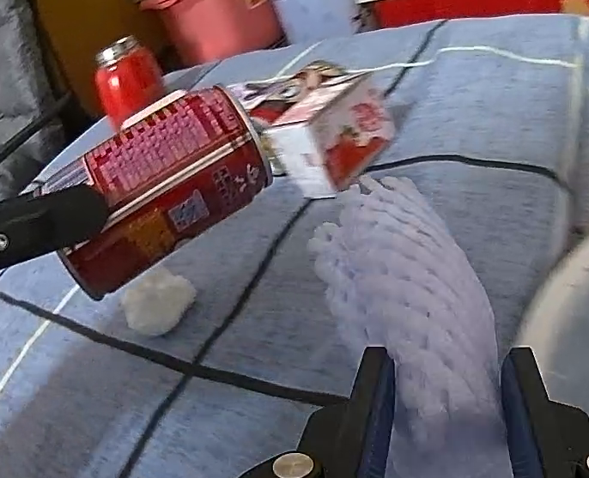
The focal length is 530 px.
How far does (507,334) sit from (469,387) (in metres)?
0.11

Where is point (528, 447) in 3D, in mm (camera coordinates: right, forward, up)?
(38, 78, -36)

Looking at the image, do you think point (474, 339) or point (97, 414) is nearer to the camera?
point (474, 339)

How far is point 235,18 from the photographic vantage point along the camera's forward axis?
0.96m

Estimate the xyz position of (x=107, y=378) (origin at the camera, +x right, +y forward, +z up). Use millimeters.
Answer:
(-105, 269, -73)

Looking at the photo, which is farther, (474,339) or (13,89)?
(13,89)

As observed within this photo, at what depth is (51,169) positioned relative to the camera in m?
0.62

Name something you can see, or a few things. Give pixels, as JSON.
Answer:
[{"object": "white foam fruit net", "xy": [421, 308]}]

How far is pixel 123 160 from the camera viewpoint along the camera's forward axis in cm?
18.1

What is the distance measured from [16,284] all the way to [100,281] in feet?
0.96

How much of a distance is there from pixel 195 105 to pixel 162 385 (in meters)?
0.13

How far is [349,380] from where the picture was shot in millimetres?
203

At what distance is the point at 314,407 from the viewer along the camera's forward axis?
199 mm

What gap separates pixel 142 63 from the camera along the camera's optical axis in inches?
23.50

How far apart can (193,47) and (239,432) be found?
0.93m

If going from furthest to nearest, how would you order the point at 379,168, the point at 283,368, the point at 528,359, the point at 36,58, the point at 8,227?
the point at 36,58 > the point at 379,168 > the point at 283,368 > the point at 8,227 > the point at 528,359

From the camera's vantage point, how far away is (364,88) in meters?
0.32

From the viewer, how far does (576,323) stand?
19.4 cm
